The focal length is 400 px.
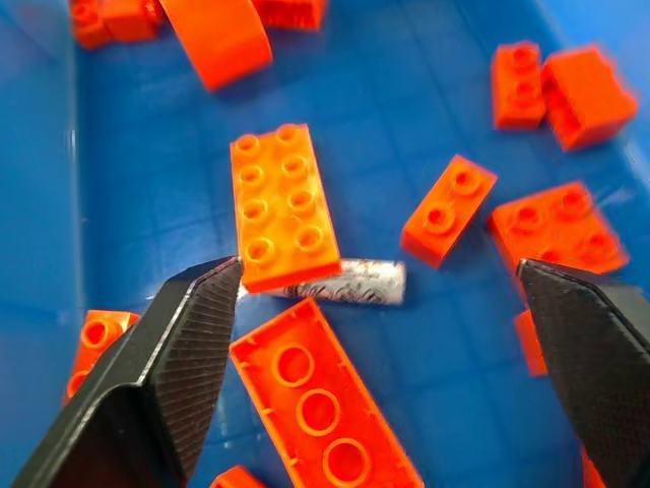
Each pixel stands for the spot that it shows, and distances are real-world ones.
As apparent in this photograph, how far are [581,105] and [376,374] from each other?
0.12 meters

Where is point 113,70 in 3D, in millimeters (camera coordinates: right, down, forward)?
(-98, -82, 188)

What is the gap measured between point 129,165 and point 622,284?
17.0 cm

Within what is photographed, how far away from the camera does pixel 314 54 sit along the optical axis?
0.18 meters

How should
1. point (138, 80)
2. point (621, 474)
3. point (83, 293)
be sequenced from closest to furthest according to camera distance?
point (621, 474), point (83, 293), point (138, 80)

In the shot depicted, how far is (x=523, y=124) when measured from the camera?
0.511 feet

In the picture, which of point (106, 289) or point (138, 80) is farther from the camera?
point (138, 80)

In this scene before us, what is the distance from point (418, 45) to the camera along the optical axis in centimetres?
17.9

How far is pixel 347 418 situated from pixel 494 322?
58 mm

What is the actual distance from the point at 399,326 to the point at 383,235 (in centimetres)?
3.4

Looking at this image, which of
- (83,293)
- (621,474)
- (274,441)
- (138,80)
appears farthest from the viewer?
(138,80)

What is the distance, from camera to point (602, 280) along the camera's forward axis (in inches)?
2.97

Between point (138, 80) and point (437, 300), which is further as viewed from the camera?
point (138, 80)

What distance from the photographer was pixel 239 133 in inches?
6.66

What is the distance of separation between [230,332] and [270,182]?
0.07m

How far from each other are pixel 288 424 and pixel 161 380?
0.07 meters

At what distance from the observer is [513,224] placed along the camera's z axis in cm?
13.3

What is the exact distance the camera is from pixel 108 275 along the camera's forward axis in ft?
0.49

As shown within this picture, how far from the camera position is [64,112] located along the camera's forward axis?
177mm

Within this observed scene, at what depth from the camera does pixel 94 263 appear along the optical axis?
6.00 inches

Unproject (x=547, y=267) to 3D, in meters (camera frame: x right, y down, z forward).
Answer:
(0.050, 0.005, 0.087)

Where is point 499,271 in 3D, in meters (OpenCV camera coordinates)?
(0.062, 0.010, 0.138)

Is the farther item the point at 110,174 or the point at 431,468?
the point at 110,174
